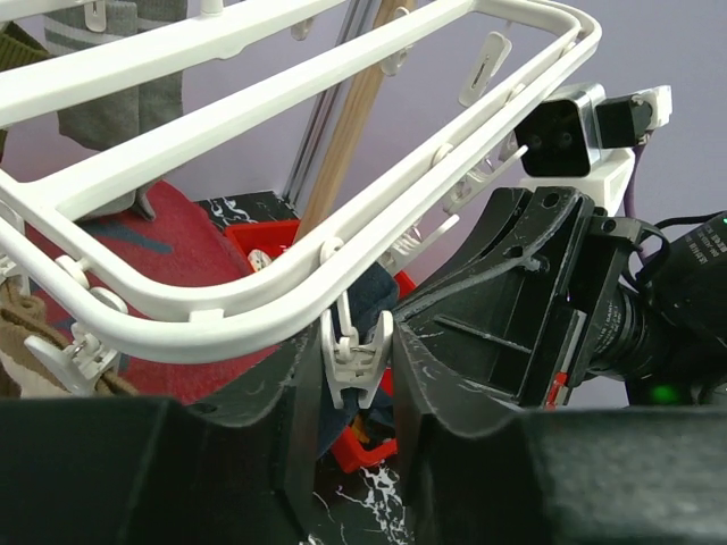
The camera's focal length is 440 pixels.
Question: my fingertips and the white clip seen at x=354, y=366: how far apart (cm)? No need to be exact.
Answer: 1

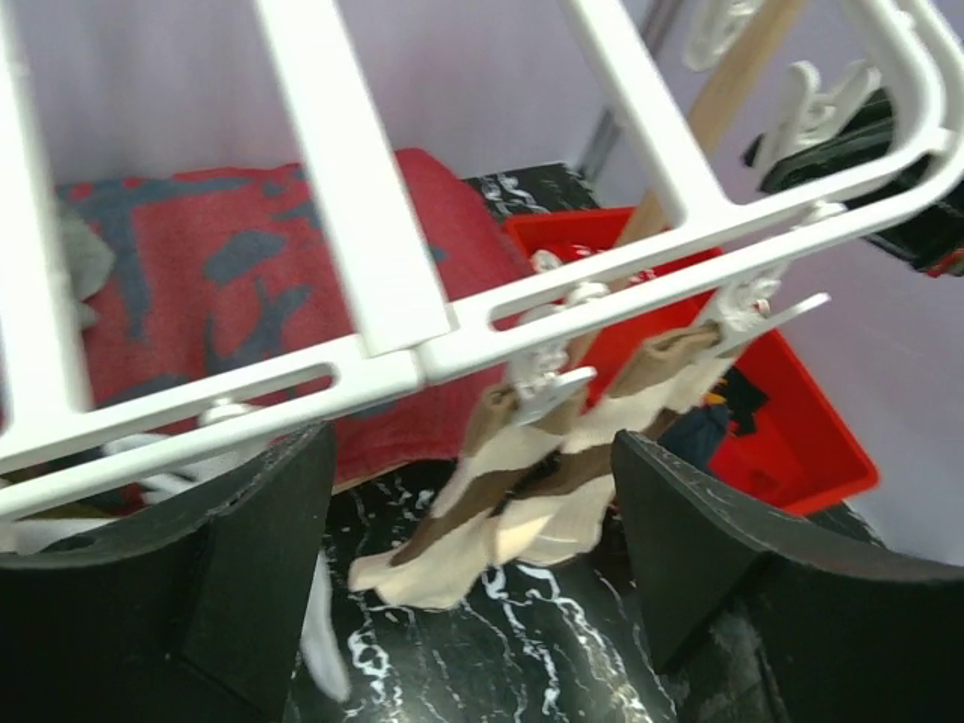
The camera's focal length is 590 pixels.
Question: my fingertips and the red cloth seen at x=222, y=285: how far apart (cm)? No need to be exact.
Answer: 38

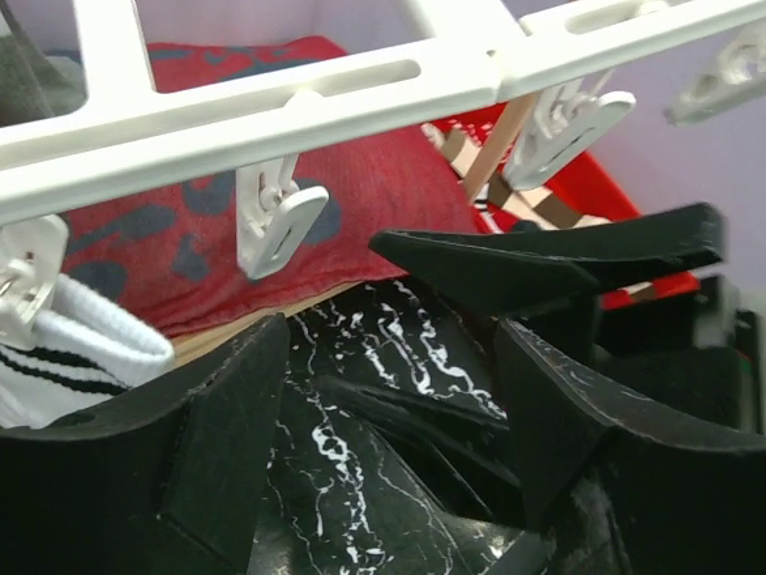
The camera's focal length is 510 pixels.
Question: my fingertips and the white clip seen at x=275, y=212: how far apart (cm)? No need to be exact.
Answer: 5

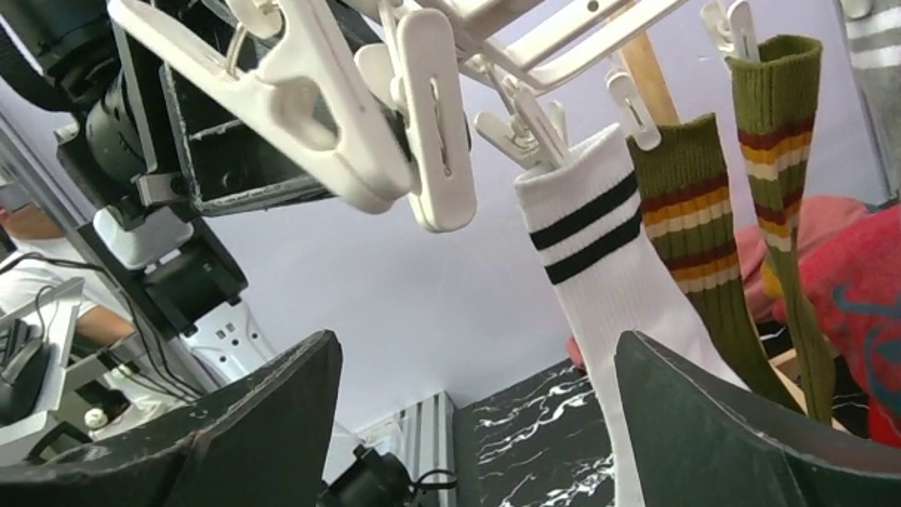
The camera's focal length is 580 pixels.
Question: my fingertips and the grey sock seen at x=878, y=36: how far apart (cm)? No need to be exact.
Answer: 32

